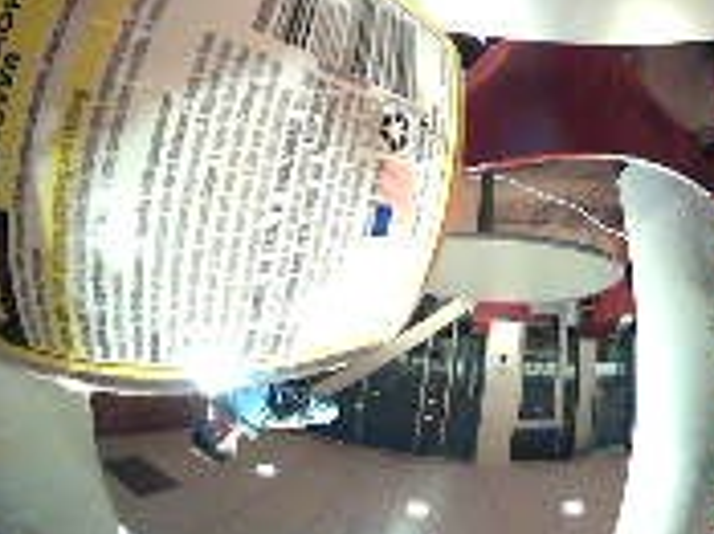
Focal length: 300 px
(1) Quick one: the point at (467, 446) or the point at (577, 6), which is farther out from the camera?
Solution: The point at (467, 446).
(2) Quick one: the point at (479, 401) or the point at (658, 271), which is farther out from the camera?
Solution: The point at (479, 401).
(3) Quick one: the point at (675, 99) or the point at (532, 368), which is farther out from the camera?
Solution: The point at (532, 368).
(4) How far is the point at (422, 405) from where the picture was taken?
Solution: 3.92 m.
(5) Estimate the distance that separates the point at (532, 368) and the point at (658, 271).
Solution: 3.15 m.
